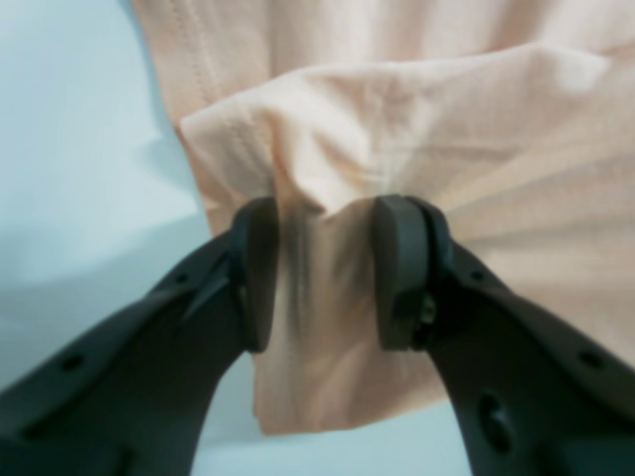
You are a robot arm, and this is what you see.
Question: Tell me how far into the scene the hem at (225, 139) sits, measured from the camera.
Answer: 11.3 cm, roughly.

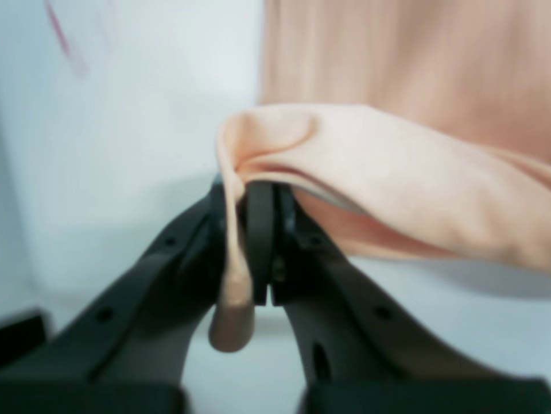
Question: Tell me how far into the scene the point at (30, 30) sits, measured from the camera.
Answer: 32.1 cm, roughly.

